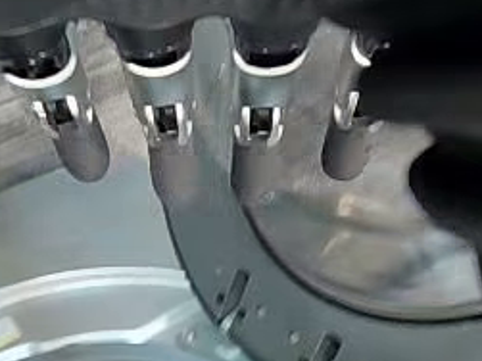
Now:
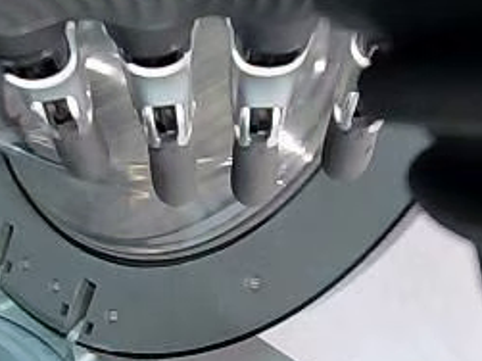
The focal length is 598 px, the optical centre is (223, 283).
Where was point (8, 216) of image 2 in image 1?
[243, 262]
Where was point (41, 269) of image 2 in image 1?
[276, 320]
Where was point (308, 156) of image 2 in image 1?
out of view
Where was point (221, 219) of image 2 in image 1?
out of view
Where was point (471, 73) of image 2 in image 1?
on the gripper
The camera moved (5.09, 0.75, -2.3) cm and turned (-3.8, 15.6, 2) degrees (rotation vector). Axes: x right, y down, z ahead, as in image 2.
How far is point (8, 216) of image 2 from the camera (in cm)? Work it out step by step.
In image 1: (243, 262)
Lens distortion: small
Without the rotation = (243, 262) rotated by (3.8, -15.6, -2) degrees = (76, 223)
Disparity in x = 76 − 8 = 68 px
Pixels from centre = 76 − 223 = -147 px
Depth = (focal length × move right − pixels from centre × move ahead) / disparity = (598 × 5.09 − (-147) × (-2.3)) / 68 = (3043.82 − 338.1) / 68 = 2705.72 / 68 = 39.8 cm
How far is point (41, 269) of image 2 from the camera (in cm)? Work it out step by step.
In image 1: (276, 320)
Lens distortion: small
Without the rotation = (276, 320) rotated by (3.8, -15.6, -2) degrees = (112, 281)
Disparity in x = 112 − 41 = 71 px
Pixels from centre = 112 − 223 = -111 px
Depth = (focal length × move right − pixels from centre × move ahead) / disparity = (598 × 5.09 − (-111) × (-2.3)) / 71 = (3043.82 − 255.3) / 71 = 2788.52 / 71 = 39.3 cm
